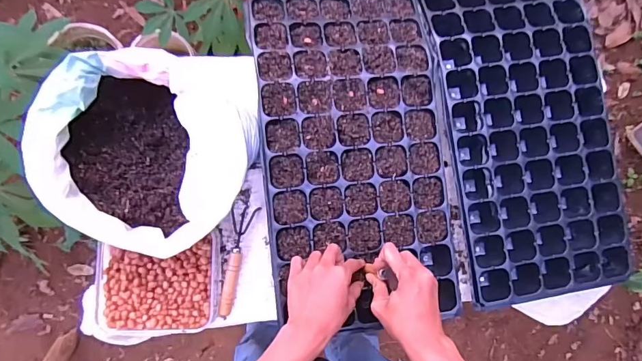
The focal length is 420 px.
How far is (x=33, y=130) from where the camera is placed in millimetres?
485

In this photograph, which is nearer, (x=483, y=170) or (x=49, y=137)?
(x=49, y=137)

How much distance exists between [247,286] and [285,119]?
0.26 m

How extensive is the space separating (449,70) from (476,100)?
63 mm

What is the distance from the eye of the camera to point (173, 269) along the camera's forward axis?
1.976 ft

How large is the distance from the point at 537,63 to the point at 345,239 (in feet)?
1.35

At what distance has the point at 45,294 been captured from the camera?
128.2 cm

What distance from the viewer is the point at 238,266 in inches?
24.42

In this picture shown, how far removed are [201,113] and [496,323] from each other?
4.583ft

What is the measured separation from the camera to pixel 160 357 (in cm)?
133.3

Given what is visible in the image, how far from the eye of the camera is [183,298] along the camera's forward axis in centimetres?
59.8

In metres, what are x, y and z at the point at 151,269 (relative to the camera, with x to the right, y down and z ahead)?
(-0.235, 0.126, 0.600)

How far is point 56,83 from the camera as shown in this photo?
1.623 feet

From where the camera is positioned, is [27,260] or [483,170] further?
[27,260]

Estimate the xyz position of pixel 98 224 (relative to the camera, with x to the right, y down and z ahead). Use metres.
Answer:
(-0.248, 0.050, 0.489)

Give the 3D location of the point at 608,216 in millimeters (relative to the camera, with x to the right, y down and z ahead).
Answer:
(470, 59, 645)

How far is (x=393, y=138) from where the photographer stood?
627mm

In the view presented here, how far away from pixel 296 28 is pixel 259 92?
124mm

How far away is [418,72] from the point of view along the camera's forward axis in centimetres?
63.6

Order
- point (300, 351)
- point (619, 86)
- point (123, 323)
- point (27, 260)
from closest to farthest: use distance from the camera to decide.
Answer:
point (300, 351), point (123, 323), point (27, 260), point (619, 86)

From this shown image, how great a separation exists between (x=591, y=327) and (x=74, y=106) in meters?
1.85

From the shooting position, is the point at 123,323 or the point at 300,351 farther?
the point at 123,323

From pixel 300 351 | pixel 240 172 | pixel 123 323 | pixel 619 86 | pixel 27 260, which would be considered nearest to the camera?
pixel 300 351
